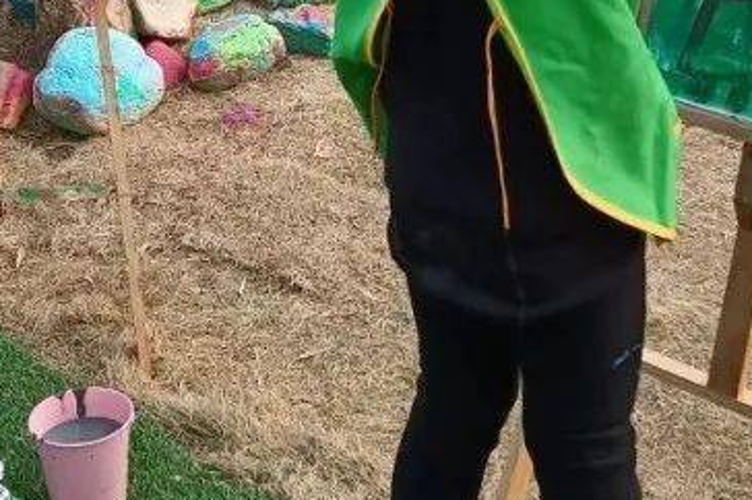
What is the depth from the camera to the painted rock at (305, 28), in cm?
486.3
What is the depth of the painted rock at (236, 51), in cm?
462.1
